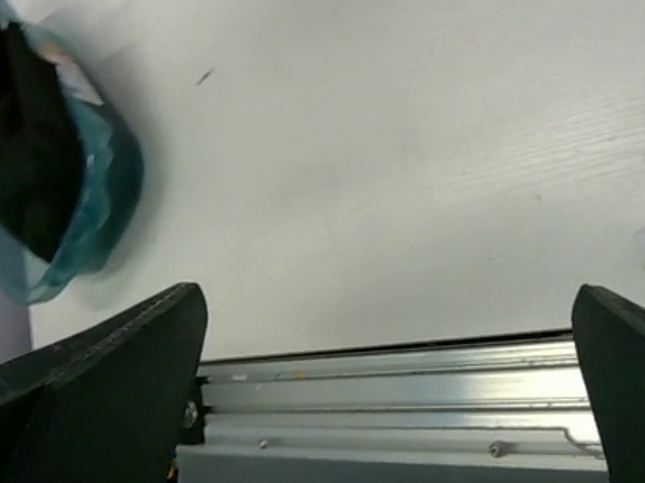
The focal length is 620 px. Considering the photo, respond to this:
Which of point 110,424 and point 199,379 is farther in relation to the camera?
point 199,379

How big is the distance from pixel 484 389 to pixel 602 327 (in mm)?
349

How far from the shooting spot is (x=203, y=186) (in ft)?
2.122

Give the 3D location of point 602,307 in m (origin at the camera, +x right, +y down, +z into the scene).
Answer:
(0.058, 0.014, 0.122)

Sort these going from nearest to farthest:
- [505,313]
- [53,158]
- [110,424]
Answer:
[110,424] → [505,313] → [53,158]

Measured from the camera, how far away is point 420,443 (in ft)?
1.611

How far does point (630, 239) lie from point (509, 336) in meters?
0.114

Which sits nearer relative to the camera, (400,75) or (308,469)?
(400,75)

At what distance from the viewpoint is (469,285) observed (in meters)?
0.457

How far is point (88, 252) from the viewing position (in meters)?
0.689

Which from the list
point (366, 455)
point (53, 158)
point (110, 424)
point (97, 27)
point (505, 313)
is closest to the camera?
point (110, 424)

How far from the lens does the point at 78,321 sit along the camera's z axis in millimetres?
803

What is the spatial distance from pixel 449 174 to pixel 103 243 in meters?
0.427

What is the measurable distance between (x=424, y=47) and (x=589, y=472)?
33.4 cm

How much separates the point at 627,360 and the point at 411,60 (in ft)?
1.347

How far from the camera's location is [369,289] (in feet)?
1.696

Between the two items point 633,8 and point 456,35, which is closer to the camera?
point 633,8

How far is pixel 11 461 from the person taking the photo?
0.083 m

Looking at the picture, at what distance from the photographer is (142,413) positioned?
0.402 feet

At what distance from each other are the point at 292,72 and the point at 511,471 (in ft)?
1.254

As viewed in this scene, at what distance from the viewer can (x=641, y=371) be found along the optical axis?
10.3 centimetres

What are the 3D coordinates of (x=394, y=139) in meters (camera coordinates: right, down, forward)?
(0.059, -0.083, 0.496)

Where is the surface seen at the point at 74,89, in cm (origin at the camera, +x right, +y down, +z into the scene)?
(-26.5, -16.3, 68.1)
